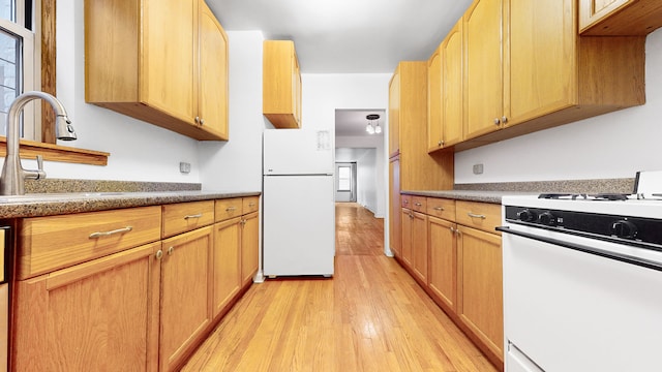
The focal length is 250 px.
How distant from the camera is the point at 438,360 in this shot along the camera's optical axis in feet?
4.24

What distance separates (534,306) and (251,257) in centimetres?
191

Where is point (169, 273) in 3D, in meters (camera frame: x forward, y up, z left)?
(1.07, -0.37, 0.69)

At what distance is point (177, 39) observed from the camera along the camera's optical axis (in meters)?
1.60

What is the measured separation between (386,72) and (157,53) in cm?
270

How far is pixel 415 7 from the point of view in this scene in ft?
7.14

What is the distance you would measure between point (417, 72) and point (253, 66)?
5.62 feet

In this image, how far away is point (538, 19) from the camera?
4.06ft

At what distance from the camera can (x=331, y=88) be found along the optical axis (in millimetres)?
3379

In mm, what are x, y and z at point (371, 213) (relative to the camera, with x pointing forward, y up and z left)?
(8047, -874, -1302)

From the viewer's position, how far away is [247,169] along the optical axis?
239cm

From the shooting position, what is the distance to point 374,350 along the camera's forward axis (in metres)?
1.37

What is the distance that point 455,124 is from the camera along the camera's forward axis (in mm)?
2078

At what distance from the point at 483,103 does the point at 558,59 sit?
21.5 inches

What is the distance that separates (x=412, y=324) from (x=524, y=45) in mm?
1730

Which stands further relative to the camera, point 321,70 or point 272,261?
point 321,70

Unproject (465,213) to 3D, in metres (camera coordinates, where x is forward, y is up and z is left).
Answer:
(1.43, -0.16, -0.77)

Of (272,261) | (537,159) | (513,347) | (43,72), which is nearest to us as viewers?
(513,347)

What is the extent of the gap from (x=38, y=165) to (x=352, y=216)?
21.4ft

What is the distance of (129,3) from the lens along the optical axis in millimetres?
1334

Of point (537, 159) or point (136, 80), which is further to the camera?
point (537, 159)

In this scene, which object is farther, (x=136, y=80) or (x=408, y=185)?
(x=408, y=185)

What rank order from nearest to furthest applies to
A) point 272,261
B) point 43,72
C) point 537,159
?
point 43,72, point 537,159, point 272,261
